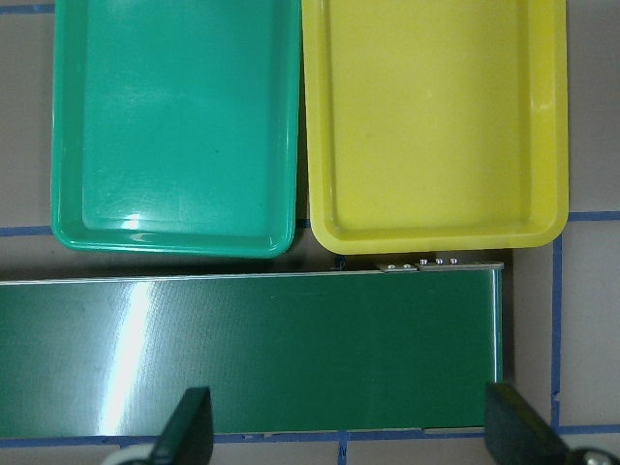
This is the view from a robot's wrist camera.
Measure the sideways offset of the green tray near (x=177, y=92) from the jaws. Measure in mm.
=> Left 157 mm.
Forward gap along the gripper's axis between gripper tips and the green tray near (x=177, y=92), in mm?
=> Around 337 mm.
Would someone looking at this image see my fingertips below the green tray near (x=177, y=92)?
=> Yes.
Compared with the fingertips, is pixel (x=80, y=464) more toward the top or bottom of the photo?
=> Bottom.
